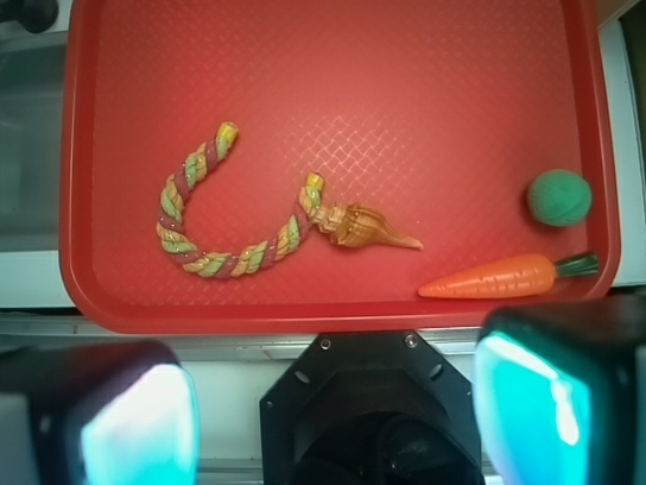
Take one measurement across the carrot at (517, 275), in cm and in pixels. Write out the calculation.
Actual span ≈ 13.3 cm
Edge pixels: (420, 288), (598, 266)
Span in the image = √((598 - 420)² + (288 - 266)²) = 179 px
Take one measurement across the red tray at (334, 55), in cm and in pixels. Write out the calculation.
Actual span ≈ 42.5 cm
Edge pixels: (63, 134), (610, 134)
Span in the image = 610 - 63 = 547 px
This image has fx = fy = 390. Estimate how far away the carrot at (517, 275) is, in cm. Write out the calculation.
Distance from the camera = focal length · actual span / span in the image = 390 · 13.3 / 179 = 29.0 cm
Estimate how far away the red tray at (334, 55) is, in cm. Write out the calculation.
Distance from the camera = focal length · actual span / span in the image = 390 · 42.5 / 547 = 30.3 cm
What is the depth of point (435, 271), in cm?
29.8
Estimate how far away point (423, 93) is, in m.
0.314
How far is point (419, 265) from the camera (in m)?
0.299
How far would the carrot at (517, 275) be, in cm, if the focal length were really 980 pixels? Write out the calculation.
Distance from the camera = focal length · actual span / span in the image = 980 · 13.3 / 179 = 72.8 cm
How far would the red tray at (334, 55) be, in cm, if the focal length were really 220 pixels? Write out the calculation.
Distance from the camera = focal length · actual span / span in the image = 220 · 42.5 / 547 = 17.1 cm
